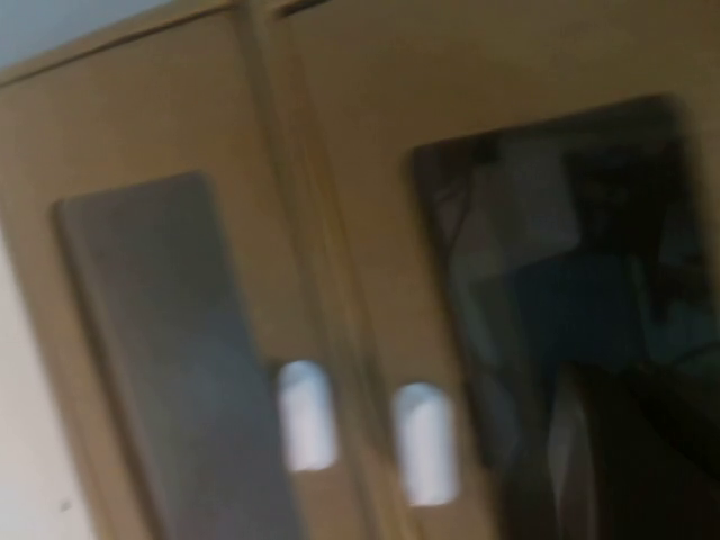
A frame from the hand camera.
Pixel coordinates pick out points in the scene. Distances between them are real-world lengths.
How long would a straight line from pixel x=63, y=466 to pixel x=596, y=397 be?
That's roughly 25.9 cm.
please estimate depth for pixel x=682, y=506
Somewhere near 7.0 cm.
What's the depth to pixel x=63, y=466?
Somewhere near 29.4 cm.
